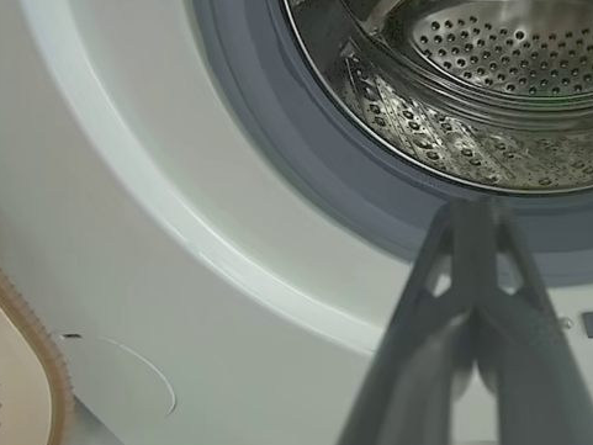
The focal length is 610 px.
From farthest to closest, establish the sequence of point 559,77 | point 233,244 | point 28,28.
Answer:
point 559,77
point 233,244
point 28,28

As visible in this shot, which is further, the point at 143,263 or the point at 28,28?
the point at 143,263

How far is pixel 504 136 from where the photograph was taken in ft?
2.288

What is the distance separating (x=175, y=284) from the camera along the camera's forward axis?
45.9 cm

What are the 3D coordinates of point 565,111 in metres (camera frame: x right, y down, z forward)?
(0.323, -0.136, 0.698)

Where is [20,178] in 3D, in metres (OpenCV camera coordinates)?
(-0.167, -0.029, 0.443)

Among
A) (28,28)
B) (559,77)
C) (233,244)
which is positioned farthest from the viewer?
(559,77)

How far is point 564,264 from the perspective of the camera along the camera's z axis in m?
0.352

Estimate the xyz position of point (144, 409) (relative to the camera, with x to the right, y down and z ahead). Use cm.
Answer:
(-12.2, 15.8, 58.4)

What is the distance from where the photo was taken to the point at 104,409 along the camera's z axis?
60.5cm

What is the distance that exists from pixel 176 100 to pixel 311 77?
0.091 metres

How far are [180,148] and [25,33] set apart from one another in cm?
9.8

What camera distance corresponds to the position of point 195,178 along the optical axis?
417mm

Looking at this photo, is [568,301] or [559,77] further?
[559,77]

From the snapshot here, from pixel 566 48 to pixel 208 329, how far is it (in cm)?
48.8

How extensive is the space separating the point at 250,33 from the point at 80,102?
10.9 cm

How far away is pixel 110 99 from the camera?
39.6cm

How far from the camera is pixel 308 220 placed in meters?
0.408

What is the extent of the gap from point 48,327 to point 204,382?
125mm

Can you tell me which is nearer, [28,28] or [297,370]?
[28,28]

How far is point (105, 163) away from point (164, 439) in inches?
11.89

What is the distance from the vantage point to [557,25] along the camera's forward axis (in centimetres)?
63.5

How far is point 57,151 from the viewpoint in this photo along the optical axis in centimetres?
41.7
